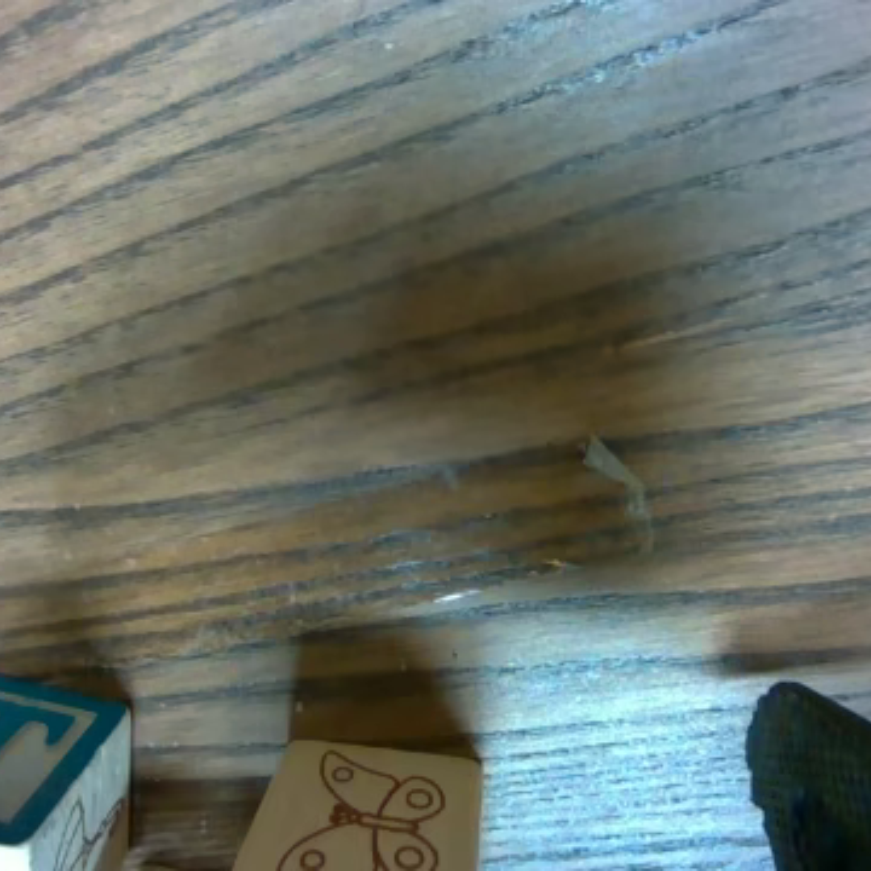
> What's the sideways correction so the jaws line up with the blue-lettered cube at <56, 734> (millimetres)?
47 millimetres left
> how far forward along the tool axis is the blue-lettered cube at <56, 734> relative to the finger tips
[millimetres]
around 12 millimetres
